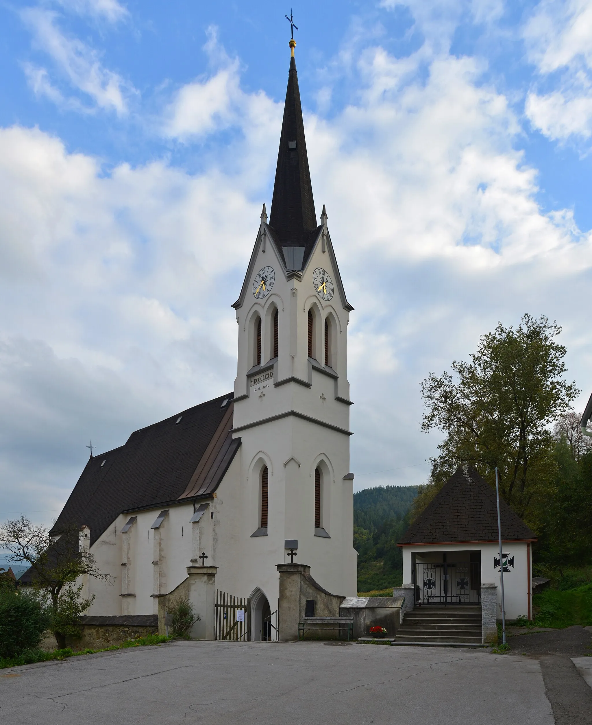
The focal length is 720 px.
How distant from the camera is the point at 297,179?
33156 mm

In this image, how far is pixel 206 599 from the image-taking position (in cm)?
1938

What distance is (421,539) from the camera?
2158 cm

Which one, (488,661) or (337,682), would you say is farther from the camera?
(488,661)

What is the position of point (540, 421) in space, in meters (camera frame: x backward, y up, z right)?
(-33.00, -2.72, 11.25)

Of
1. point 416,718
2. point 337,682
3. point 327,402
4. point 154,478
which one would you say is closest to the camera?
point 416,718

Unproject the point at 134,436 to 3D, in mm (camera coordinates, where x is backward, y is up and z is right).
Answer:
(-42500, -4399, -9543)

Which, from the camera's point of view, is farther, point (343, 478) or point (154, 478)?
point (154, 478)

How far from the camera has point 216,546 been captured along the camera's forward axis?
1053 inches

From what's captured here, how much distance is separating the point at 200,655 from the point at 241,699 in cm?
522

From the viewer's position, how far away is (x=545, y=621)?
20781 millimetres

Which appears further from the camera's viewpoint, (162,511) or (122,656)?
(162,511)

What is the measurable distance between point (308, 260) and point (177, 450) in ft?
38.4

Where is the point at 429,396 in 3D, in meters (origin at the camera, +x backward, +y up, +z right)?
(-36.59, -1.74, 6.80)

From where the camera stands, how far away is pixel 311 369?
28.2 meters

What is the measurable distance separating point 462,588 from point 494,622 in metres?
5.56

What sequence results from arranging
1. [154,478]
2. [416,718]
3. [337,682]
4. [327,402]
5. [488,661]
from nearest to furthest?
[416,718]
[337,682]
[488,661]
[327,402]
[154,478]

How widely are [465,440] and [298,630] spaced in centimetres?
1998

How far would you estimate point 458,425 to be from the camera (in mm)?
36281

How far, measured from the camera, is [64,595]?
85.8ft

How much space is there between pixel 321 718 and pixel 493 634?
884cm

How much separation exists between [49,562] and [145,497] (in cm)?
589

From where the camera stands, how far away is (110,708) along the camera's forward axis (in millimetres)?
9562
